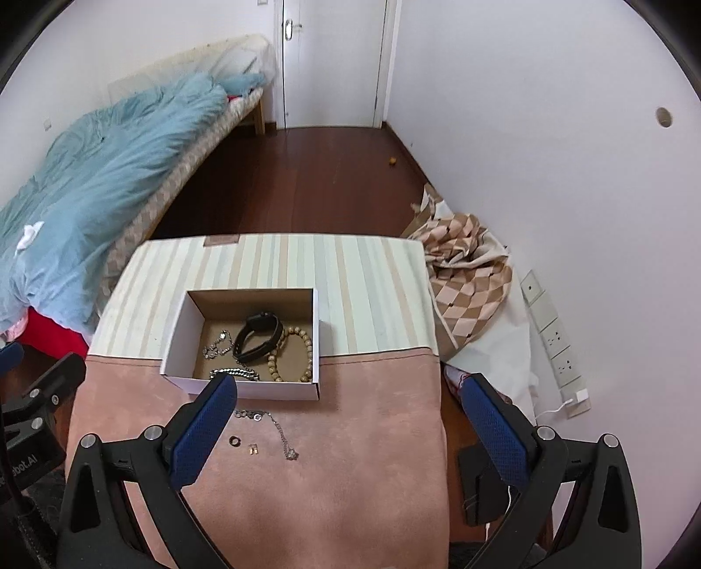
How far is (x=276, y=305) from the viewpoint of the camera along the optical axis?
1.132 feet

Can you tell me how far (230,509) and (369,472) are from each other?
0.570ft

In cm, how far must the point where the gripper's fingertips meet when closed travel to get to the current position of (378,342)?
24.4

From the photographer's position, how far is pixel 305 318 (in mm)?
372

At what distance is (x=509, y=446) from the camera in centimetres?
6.4

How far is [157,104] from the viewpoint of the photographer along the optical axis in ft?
3.48

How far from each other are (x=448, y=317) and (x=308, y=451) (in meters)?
0.57

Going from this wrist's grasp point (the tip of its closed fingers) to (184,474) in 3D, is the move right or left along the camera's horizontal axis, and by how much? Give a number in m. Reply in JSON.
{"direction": "left", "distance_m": 0.050}

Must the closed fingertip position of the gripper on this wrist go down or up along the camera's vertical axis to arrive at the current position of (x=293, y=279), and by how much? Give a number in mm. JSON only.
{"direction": "up", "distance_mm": 65}

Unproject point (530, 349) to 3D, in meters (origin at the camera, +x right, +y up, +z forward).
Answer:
(0.558, -0.159, 0.680)

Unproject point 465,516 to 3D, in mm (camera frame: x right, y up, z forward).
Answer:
(333, -624, 524)

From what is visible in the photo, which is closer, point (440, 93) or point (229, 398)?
point (229, 398)

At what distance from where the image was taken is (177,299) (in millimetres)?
386

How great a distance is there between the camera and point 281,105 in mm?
1841

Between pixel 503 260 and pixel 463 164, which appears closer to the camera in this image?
pixel 503 260

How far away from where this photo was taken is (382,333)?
376 millimetres

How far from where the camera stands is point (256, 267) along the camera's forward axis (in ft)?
1.43

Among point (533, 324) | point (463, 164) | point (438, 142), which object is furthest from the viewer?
point (438, 142)

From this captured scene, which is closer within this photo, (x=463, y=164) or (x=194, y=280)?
(x=194, y=280)

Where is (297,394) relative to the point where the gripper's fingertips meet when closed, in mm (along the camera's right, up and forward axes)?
(-58, -71, 156)

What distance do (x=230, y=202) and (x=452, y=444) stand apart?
4.838 feet

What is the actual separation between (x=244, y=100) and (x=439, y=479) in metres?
1.89

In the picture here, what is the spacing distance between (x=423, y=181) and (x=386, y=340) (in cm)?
136.9

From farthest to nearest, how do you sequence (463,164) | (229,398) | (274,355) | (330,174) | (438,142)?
(330,174)
(438,142)
(463,164)
(274,355)
(229,398)

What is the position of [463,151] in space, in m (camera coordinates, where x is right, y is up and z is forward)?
(0.506, 0.644, 0.982)

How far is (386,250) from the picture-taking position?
1.568 ft
